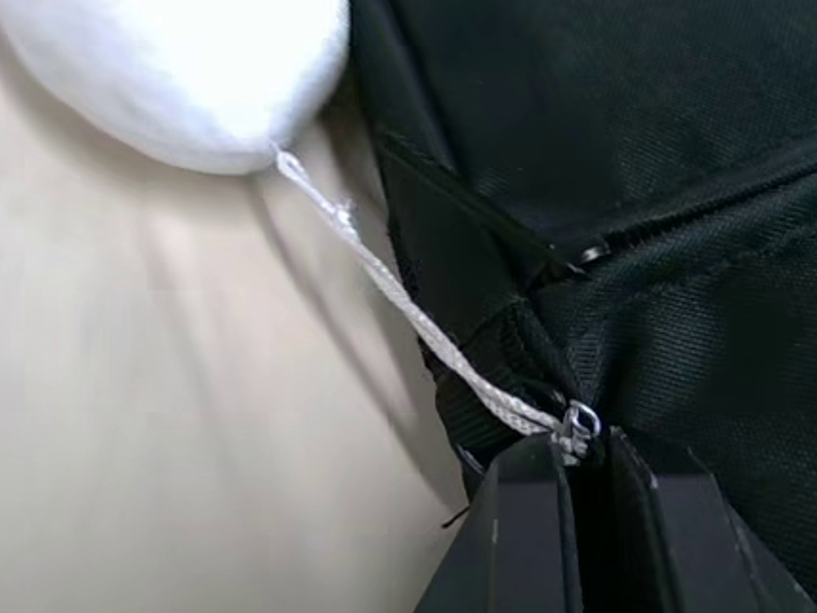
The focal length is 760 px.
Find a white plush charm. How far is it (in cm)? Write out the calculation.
Pixel: (193, 37)
Endpoints: (14, 48), (346, 48)
Span in the image = 346 - 14 = 332 px
Physical span ≈ 5.2 cm
Distance from the camera = focal length × physical span / span in the image = 760 × 5.2 / 332 = 11.9 cm
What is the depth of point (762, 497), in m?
0.095
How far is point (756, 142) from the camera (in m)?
0.110
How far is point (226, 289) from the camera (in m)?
0.132
